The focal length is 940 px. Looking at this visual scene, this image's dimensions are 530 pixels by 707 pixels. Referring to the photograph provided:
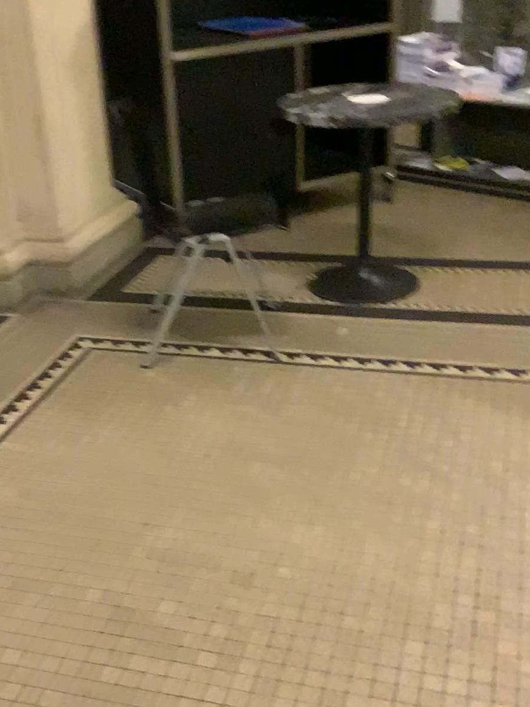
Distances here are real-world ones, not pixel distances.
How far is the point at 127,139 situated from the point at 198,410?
89.1 inches

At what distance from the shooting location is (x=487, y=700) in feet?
5.90

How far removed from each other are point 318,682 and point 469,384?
1.41 m

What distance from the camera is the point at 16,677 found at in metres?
1.86

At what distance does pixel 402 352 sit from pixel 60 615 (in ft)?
5.33

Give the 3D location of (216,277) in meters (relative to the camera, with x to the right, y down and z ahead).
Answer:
(-0.20, -0.32, 3.96)

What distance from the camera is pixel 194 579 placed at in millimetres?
2160

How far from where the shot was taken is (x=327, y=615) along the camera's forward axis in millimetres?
2039

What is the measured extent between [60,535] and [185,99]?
2.31m

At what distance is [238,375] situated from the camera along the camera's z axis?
314cm

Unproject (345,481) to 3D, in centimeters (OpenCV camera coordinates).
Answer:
(21, 34, 252)

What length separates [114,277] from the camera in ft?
13.2

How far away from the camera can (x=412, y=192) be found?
505cm

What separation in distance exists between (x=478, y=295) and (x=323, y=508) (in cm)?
159

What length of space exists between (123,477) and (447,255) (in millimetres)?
2115

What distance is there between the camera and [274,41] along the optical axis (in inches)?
169

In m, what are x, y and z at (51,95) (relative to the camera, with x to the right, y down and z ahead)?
(-0.83, -1.01, 3.68)

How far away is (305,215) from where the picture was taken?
15.7ft
